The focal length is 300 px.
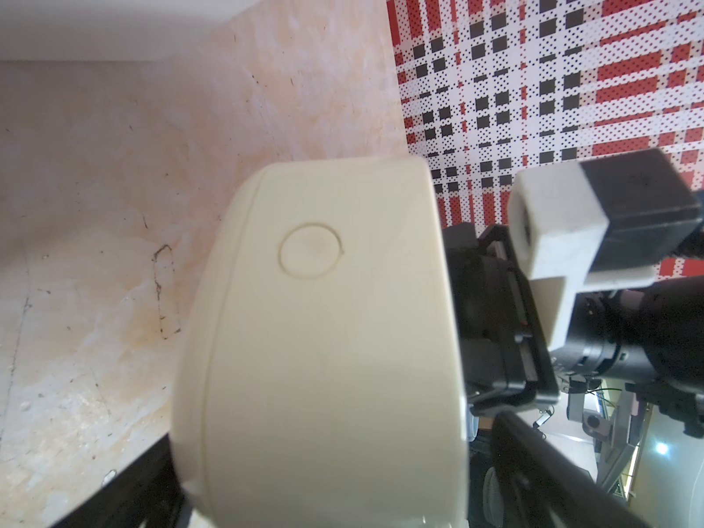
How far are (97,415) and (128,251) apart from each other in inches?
3.45

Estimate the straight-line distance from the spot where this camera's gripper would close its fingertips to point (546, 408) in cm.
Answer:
11.3

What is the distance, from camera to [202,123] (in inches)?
8.47

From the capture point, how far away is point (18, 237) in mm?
137

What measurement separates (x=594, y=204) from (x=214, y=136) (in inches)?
9.23

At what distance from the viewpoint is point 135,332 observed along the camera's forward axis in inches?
7.07

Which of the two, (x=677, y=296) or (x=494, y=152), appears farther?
(x=494, y=152)

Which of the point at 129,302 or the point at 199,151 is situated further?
the point at 199,151

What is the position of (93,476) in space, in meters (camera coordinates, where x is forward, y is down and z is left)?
(0.163, 0.110, 0.143)

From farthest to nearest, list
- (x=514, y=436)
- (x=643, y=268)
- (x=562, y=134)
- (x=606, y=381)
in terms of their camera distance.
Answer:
(x=562, y=134)
(x=606, y=381)
(x=643, y=268)
(x=514, y=436)

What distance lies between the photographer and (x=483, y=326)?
0.544 ft

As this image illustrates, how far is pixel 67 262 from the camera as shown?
0.500 feet

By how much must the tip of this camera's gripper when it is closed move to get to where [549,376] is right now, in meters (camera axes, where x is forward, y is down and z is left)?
(0.053, 0.002, -0.099)

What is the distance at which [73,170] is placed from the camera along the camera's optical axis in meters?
0.15

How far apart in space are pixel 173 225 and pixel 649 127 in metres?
0.66

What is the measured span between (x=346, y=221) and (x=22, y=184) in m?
0.17

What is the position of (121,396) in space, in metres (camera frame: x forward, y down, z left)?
(0.174, 0.073, 0.136)

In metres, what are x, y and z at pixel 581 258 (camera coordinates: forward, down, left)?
(0.103, -0.002, -0.079)

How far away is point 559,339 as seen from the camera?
0.15m

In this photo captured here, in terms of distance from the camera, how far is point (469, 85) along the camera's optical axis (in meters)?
0.54

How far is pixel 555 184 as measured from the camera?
0.344 ft

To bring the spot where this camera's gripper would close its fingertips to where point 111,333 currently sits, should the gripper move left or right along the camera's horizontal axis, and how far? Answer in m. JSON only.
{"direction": "left", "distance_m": 0.137}

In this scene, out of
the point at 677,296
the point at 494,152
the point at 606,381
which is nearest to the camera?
the point at 677,296

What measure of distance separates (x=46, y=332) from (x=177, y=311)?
2.54 inches

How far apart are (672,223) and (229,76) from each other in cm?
27.3

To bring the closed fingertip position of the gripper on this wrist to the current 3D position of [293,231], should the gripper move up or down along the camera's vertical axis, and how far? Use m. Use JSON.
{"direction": "up", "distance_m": 0.057}

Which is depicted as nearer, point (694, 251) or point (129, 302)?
point (694, 251)
